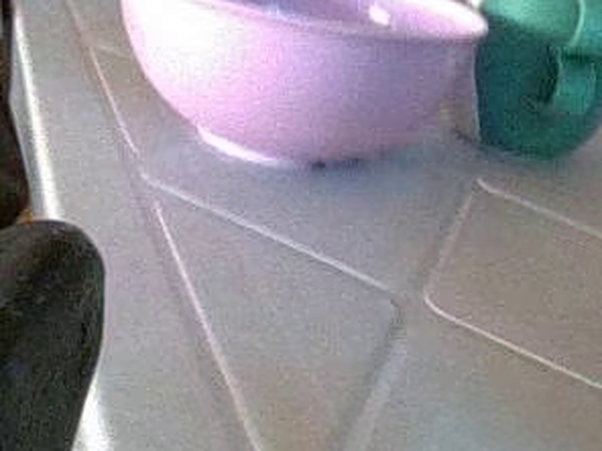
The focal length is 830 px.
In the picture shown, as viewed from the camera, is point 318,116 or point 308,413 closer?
point 308,413

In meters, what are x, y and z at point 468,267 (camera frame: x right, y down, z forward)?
(0.056, 0.014, 0.273)

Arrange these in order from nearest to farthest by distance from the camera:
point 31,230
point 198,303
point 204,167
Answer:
point 31,230 < point 198,303 < point 204,167

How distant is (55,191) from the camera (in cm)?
27.2

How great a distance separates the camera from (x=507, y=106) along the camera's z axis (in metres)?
0.353

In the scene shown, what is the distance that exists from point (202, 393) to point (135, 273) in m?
0.053

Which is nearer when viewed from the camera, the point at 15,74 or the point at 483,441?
the point at 483,441

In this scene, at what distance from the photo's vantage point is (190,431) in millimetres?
183

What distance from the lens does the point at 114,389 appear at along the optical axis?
19.1cm

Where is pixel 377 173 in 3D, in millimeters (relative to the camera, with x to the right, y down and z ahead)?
(30, -21, 326)

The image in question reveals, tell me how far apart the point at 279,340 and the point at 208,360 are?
0.022 meters

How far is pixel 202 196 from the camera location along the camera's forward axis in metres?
0.285

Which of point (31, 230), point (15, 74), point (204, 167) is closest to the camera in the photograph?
point (31, 230)

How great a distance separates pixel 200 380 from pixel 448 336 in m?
0.076

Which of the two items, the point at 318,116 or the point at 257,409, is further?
the point at 318,116

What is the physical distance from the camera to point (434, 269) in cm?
26.8

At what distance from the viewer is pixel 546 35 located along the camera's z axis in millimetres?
334

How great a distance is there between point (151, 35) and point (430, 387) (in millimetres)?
152

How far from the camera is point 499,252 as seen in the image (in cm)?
28.6

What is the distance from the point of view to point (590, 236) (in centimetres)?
31.3

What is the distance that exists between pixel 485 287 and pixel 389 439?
8.6cm

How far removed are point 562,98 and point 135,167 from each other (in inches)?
6.86

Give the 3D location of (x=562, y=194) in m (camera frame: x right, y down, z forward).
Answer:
(0.110, -0.013, 0.346)
